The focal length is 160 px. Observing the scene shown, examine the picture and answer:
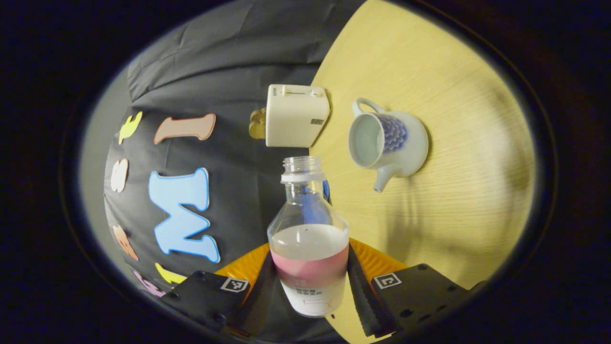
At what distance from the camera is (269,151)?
0.498 meters

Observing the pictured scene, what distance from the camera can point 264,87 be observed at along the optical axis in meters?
0.551

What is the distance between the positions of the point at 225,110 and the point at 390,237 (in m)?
0.674

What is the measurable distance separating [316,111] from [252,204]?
14.10 inches

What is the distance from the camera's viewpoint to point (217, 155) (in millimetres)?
456

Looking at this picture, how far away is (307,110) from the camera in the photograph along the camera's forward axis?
0.343 meters

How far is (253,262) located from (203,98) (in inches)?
29.80

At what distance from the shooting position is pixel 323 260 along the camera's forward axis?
0.084 meters

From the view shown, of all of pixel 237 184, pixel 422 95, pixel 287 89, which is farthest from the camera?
pixel 237 184

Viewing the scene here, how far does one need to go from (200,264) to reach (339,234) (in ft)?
1.866

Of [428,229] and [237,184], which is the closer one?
[428,229]

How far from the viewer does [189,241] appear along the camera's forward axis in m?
0.368

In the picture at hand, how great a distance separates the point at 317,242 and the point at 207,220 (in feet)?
1.533

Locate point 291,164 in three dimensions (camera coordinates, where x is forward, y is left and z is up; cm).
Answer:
(10.2, 1.0, 0.9)

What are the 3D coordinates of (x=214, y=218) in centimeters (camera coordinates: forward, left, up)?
(41.3, 29.3, -15.2)

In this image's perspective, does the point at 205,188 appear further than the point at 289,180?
Yes

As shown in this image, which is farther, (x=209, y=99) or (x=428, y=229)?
(x=209, y=99)

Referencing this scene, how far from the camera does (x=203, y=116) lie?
479 millimetres

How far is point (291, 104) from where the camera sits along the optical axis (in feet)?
1.078

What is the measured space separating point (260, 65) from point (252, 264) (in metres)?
0.817

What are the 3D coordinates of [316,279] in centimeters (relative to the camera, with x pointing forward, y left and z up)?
(8.4, -0.8, -8.1)

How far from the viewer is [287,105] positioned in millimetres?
328

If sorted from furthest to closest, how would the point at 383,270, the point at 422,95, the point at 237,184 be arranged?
the point at 237,184
the point at 422,95
the point at 383,270
